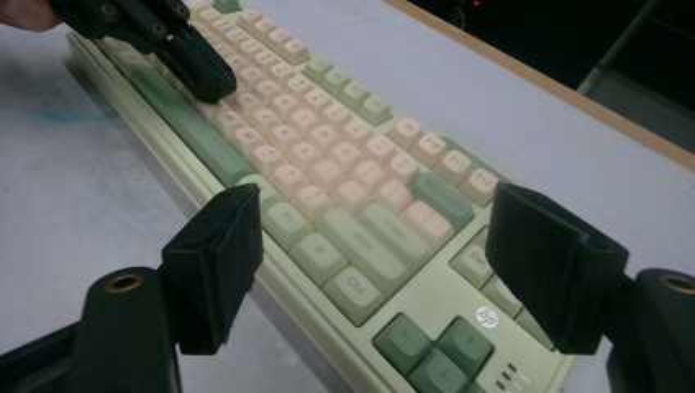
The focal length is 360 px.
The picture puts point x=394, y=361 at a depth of 14.1 cm.
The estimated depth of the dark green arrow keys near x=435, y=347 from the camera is 14.5 cm.
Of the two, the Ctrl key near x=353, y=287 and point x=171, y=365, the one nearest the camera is point x=171, y=365.
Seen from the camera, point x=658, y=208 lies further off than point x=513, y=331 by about 13.0 cm.
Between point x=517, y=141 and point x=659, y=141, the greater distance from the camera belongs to point x=659, y=141.
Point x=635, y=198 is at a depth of 29.1 cm.
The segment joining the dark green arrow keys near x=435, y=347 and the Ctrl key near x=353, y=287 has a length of 4.1 cm.
